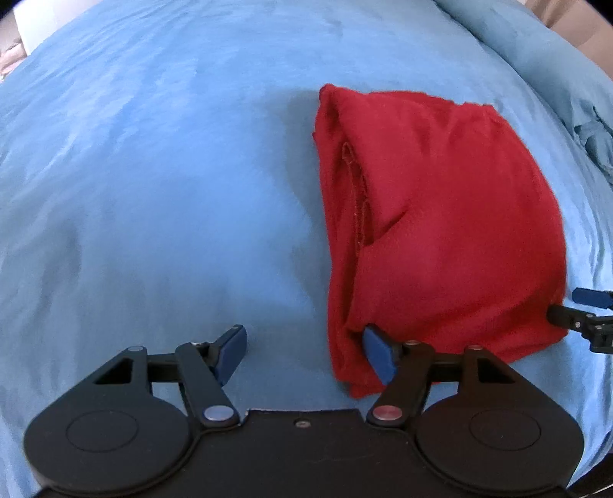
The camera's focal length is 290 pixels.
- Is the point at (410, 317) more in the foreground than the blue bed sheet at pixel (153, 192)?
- Yep
